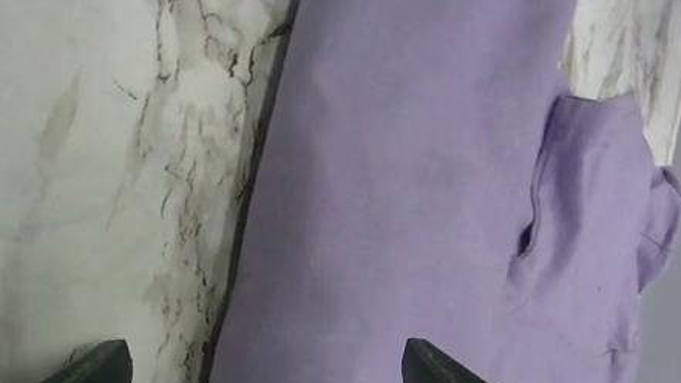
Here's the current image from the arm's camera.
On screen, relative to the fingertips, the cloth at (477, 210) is higher.
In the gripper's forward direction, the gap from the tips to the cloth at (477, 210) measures 7 centimetres.
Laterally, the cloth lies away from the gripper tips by 7 centimetres to the right.
